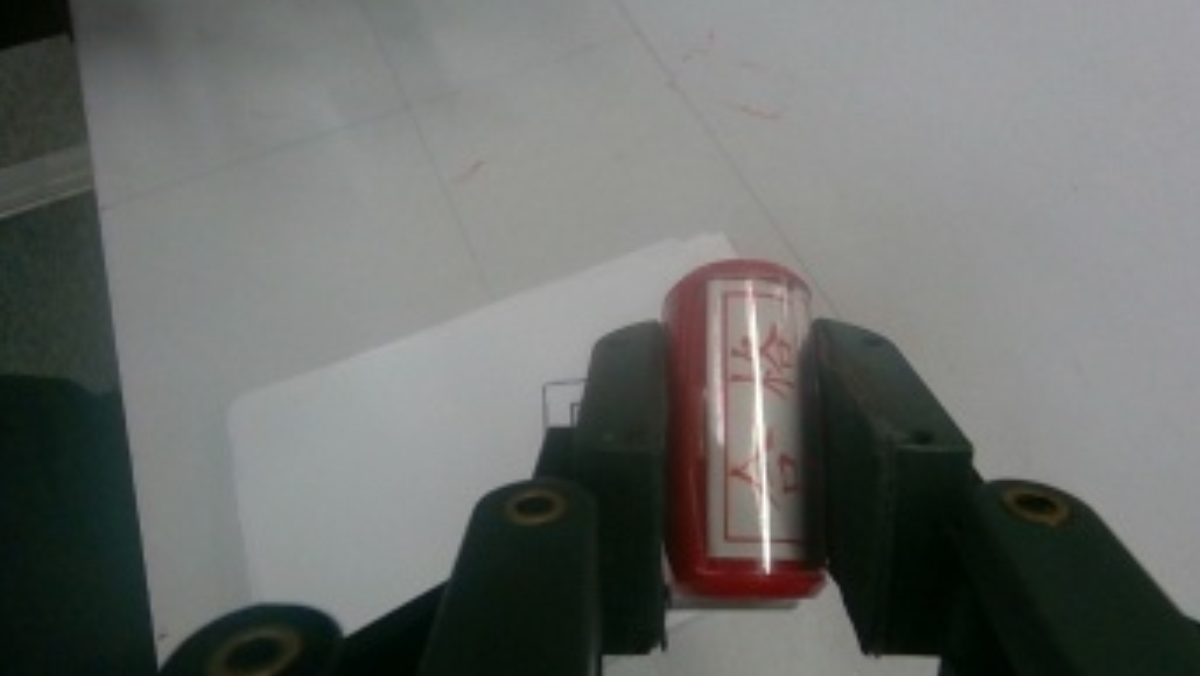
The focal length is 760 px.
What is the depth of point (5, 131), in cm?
109.0
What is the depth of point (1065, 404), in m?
0.214
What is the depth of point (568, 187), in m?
0.254
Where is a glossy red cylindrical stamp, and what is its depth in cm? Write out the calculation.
Pixel: (736, 313)
Edge pixels: (740, 260), (745, 597)
Apparent size = √((745 − 740)² + (597 − 260)²) = 337 px
True size ≈ 4.3 cm
Depth = focal length × true size ÷ apparent size = 760 × 4.3 ÷ 337 = 9.7 cm
